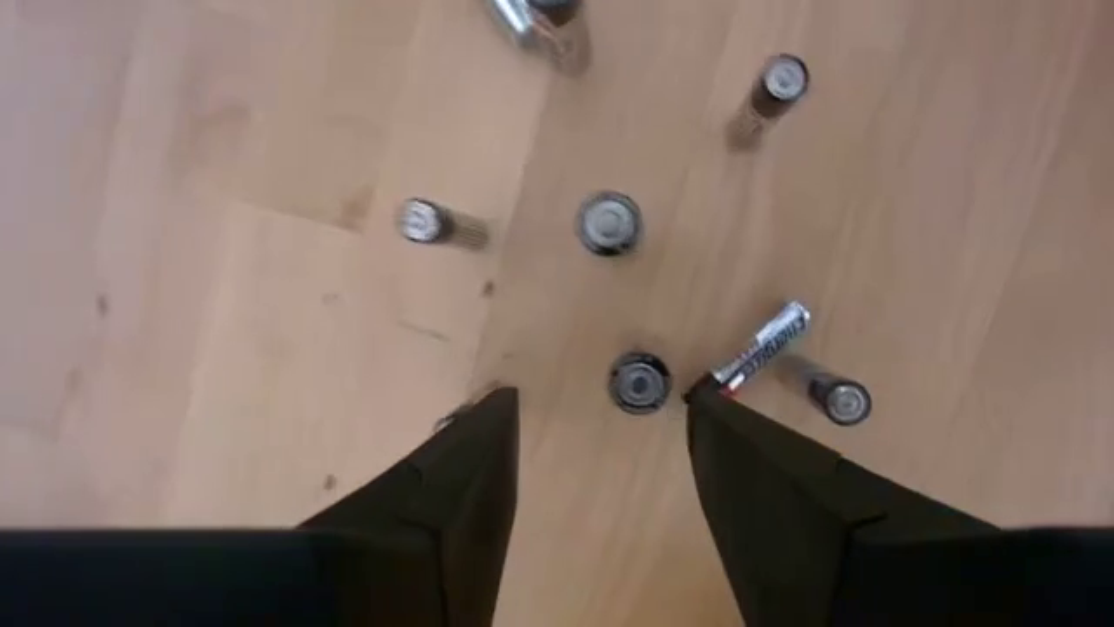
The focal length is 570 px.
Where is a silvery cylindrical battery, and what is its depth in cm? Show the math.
Pixel: (787, 328)
Opposite edges: (719, 384), (806, 309)
Apparent size = √((806 − 719)² + (384 − 309)²) = 115 px
Actual size ≈ 3.2 cm
Distance from the camera = focal length × actual size ÷ apparent size = 570 × 3.2 ÷ 115 = 15.9 cm
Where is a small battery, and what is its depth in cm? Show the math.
Pixel: (610, 218)
Opposite edges: (577, 223), (641, 223)
Apparent size = 641 − 577 = 64 px
Actual size ≈ 1.4 cm
Distance from the camera = focal length × actual size ÷ apparent size = 570 × 1.4 ÷ 64 = 12.5 cm
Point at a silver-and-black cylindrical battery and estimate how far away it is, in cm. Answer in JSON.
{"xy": [430, 225], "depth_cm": 13.0}
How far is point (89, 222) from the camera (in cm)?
19.1
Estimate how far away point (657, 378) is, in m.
0.12
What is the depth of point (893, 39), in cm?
15.5
